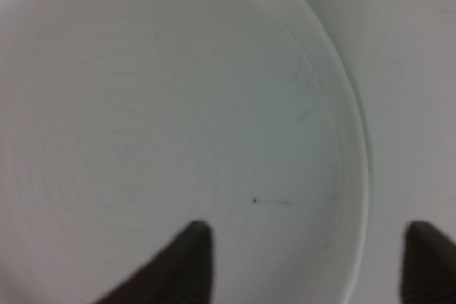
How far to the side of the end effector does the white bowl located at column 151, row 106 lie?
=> Left 0.057 m.
